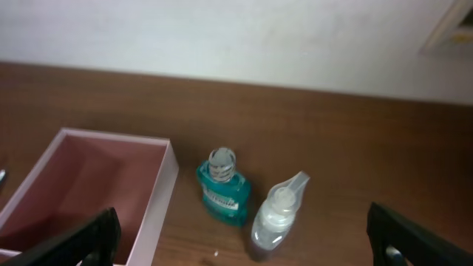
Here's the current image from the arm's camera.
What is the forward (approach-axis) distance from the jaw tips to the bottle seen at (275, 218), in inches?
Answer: Around 5.4 inches.
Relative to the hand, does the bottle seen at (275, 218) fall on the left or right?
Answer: Right.
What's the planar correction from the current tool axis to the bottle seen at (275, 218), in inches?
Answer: 1.8 inches to the right, 5.2 inches down.
